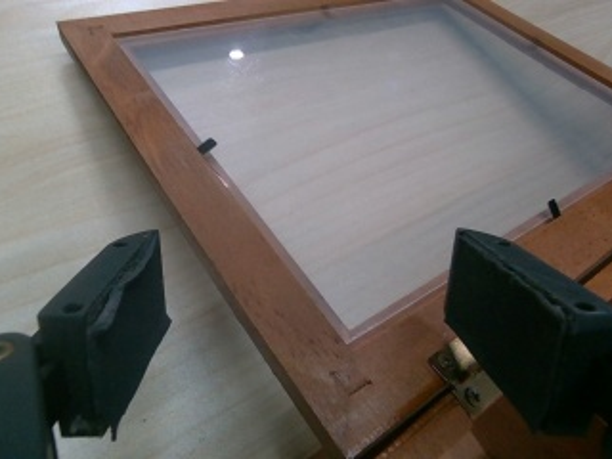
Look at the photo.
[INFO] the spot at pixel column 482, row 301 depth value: 8.6 cm
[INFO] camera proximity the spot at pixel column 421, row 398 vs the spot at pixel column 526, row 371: the spot at pixel column 526, row 371
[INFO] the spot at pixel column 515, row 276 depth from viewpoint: 7.8 cm
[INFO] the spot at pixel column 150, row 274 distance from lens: 8.4 cm
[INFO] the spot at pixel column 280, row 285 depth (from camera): 9.3 cm
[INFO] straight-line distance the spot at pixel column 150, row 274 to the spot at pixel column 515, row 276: 7.0 cm
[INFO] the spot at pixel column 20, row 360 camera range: 5.6 cm
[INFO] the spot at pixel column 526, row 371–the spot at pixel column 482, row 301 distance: 1.6 cm
